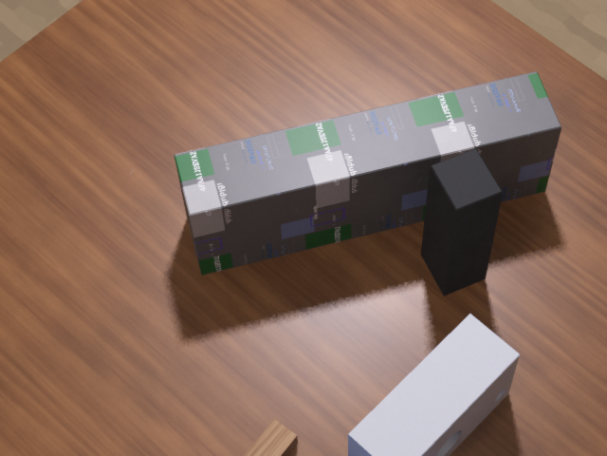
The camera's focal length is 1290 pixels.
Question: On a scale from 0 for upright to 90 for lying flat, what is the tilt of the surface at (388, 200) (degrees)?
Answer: 0°

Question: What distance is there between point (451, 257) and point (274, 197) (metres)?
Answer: 0.118 meters

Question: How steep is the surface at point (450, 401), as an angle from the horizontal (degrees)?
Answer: 0°

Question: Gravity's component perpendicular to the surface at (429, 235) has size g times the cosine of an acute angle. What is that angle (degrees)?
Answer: 90°

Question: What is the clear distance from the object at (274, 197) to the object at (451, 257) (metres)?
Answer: 0.020 meters

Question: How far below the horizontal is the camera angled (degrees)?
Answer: 60°

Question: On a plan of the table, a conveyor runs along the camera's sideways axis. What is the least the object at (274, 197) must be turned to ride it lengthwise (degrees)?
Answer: 15°

